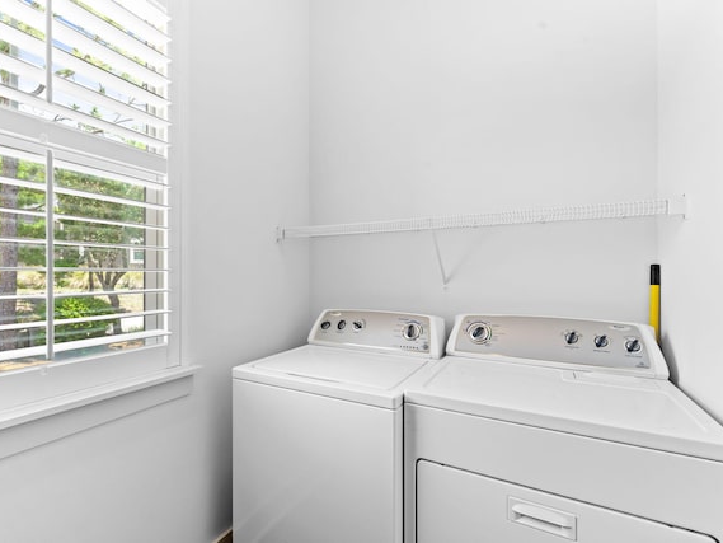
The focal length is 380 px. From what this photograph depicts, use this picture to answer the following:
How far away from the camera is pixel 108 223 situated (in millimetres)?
1126

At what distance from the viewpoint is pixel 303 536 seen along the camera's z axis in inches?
49.6

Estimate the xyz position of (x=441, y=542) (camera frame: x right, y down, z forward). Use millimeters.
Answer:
(229, 778, 1092)

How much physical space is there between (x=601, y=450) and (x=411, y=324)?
2.75 feet

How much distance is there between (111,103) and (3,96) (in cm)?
28

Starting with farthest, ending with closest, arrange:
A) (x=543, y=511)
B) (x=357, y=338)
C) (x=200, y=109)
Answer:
(x=357, y=338) → (x=200, y=109) → (x=543, y=511)

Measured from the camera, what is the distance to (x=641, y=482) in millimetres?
877

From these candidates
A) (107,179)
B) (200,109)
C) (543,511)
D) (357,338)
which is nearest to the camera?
(543,511)

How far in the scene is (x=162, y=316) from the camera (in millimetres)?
1339

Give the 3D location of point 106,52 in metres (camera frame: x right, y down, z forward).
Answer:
(-0.76, -0.65, 1.10)

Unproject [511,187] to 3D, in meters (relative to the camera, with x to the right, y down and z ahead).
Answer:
(0.65, -0.37, 1.67)

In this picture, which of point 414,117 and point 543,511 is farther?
point 414,117

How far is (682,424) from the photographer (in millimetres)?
922

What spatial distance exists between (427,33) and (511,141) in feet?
2.29

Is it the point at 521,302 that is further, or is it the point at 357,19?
the point at 357,19

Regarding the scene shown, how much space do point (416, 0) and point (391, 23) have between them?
0.15 meters

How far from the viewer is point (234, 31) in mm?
1585

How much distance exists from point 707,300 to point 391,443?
3.11 feet

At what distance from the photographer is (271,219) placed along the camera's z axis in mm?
1805

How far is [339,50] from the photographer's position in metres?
2.06

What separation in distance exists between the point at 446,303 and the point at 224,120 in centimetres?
126

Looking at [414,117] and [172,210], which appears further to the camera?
[414,117]

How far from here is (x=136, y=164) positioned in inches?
47.6
